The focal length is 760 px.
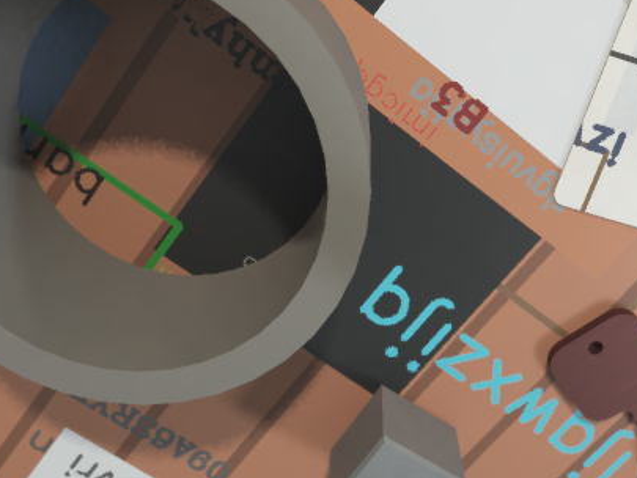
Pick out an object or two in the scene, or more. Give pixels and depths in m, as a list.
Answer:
- cube [395, 464]: 0.186 m
- key [614, 373]: 0.198 m

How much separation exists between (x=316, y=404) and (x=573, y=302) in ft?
0.247

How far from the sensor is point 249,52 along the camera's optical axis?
0.178 meters

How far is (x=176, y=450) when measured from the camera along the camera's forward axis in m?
0.218

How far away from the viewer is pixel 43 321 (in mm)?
161

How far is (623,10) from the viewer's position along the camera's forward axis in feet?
0.553

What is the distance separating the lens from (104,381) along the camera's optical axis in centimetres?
15.5

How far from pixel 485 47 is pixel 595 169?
41mm

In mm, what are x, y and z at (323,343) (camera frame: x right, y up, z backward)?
(1, -28, -204)

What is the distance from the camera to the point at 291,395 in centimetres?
21.0

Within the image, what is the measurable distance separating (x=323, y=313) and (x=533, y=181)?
2.77 inches

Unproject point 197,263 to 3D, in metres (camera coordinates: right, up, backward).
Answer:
(-0.031, -0.006, -0.197)

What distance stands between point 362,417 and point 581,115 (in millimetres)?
98

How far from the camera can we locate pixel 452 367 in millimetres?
204

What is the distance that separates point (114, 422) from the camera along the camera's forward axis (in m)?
0.216
